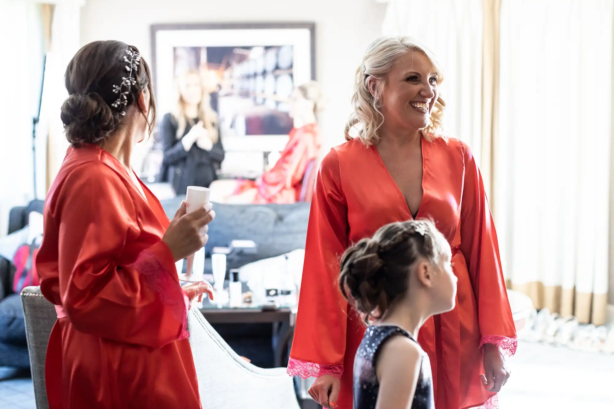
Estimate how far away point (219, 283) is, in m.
3.098
